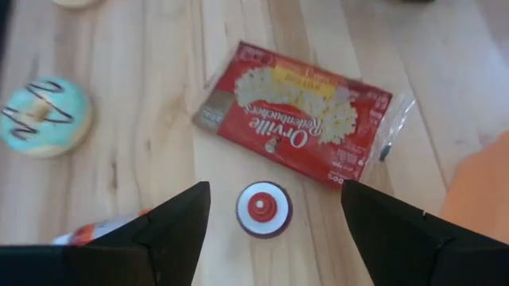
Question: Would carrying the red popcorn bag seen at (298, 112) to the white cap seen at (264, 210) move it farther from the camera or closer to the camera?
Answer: closer

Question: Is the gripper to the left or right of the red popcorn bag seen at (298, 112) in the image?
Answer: left

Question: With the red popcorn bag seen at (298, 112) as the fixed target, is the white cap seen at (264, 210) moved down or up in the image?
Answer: up

